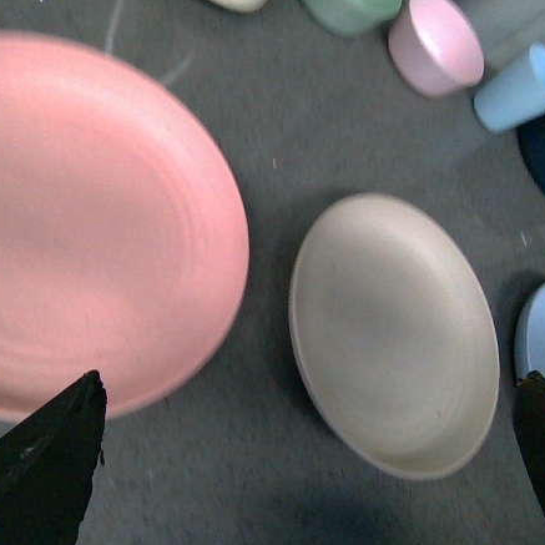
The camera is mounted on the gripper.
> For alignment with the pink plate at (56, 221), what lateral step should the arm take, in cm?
Probably 13.0 cm left.
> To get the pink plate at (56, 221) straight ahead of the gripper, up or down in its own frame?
You'd move down.
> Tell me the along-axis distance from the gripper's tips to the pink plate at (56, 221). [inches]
About 7.7 in, forward only.
